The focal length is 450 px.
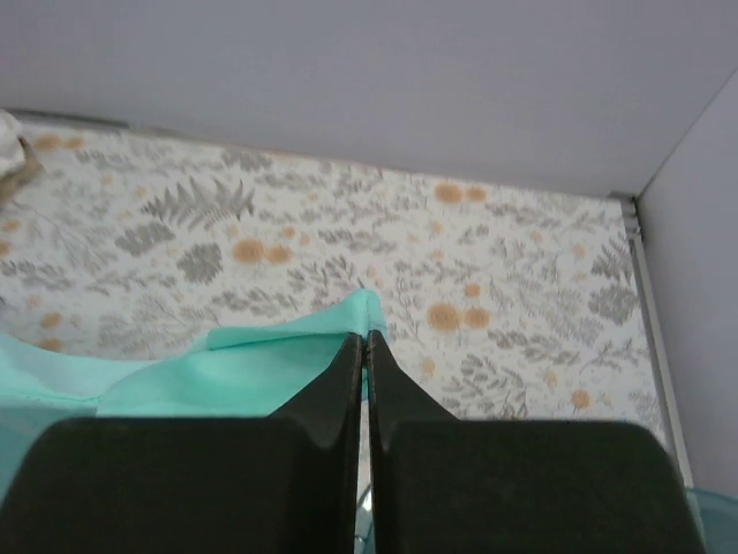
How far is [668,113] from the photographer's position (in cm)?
55.6

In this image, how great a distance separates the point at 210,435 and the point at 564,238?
65.0cm

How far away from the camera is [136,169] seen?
657mm

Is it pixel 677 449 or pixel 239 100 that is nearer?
pixel 677 449

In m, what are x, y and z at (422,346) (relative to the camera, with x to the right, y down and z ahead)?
(0.061, 0.074, 0.523)

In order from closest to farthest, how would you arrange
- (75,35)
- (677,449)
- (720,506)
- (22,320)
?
1. (720,506)
2. (677,449)
3. (22,320)
4. (75,35)

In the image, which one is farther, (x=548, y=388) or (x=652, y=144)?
(x=652, y=144)

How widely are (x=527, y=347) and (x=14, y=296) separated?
24.16 inches

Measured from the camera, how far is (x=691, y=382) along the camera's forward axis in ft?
1.66

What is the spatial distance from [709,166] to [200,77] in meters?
0.66

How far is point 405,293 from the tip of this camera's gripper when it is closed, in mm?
413

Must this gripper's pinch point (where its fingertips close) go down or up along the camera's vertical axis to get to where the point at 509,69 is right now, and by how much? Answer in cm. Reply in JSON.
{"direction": "up", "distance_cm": 27.5}

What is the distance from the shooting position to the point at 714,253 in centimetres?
50.2

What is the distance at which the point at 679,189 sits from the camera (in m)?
0.58

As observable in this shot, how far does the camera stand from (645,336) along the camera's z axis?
1.772 feet

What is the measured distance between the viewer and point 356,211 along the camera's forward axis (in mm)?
628

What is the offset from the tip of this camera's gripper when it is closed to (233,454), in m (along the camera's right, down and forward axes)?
(-0.008, -0.007, -0.117)

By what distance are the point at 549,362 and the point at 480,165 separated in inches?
12.02

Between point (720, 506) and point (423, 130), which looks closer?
point (720, 506)

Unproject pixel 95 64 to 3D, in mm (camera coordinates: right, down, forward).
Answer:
(-388, -308, 634)

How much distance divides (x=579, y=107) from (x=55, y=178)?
2.368 feet

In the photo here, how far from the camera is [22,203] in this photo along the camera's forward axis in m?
0.61

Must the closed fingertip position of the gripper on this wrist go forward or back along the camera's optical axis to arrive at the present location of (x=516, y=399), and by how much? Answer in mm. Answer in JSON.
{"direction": "forward", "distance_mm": 344}

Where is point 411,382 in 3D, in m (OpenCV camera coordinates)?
(0.009, 0.022, 0.098)

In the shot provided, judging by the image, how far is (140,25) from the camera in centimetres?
57.5

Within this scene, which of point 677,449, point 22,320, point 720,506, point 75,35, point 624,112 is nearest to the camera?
point 720,506

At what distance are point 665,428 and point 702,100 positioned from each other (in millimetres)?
387
